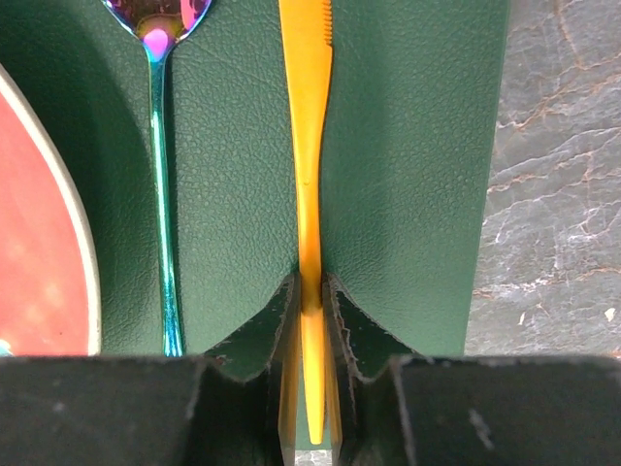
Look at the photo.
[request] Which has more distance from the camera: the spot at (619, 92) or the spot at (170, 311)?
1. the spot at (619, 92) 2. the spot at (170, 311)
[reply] 2
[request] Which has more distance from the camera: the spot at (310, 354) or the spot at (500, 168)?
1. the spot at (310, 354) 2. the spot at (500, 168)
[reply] 1
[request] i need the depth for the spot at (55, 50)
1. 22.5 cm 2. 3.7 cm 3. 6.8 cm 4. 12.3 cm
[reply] 4
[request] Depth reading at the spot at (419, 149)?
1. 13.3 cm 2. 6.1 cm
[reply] 1
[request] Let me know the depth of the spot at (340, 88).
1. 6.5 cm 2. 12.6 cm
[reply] 2
